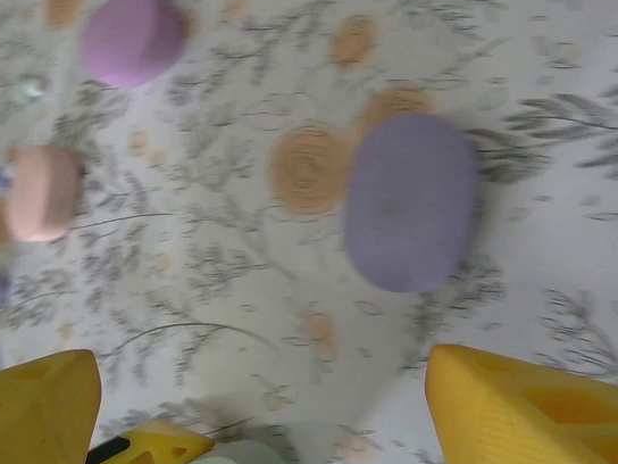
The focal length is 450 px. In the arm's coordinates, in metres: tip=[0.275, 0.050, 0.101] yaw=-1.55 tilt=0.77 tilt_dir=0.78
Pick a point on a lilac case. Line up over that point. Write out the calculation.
Lilac case: at (411, 200)
Where the gripper would land: (393, 309)
Error right in the image ≈ 0.016 m
Error up in the image ≈ 0.039 m
Image right, in the arm's axes = (cos(yaw), sin(yaw)) = (cos(-1.55), sin(-1.55)) = (0.021, -1.000)
Image up, in the arm's axes = (-sin(yaw), cos(yaw)) = (1.000, 0.021)
Move = error right · image right + error up · image up = 0.016 · (0.021, -1.000) + 0.039 · (1.000, 0.021) = (0.039, -0.015) m
New position = tip + move = (0.275, 0.050) + (0.039, -0.015) = (0.314, 0.035) m
Distance to move = √(0.039² + (-0.015)²) = 0.042 m
Lined up to begin with (within 0.02 m)? 0.042 ≥ 0.02, so no
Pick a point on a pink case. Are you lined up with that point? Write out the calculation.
Pink case: at (42, 192)
Where the gripper would land: (393, 309)
Error right in the image ≈ -0.190 m
Error up in the image ≈ 0.057 m
Image right, in the arm's axes = (cos(yaw), sin(yaw)) = (cos(-1.55), sin(-1.55)) = (0.021, -1.000)
Image up, in the arm's axes = (-sin(yaw), cos(yaw)) = (1.000, 0.021)
Move = error right · image right + error up · image up = -0.190 · (0.021, -1.000) + 0.057 · (1.000, 0.021) = (0.053, 0.191) m
New position = tip + move = (0.275, 0.050) + (0.053, 0.191) = (0.328, 0.241) m
Distance to move = √(0.053² + 0.191²) = 0.198 m
Lined up (within 0.02 m)? 0.198 ≥ 0.02, so no
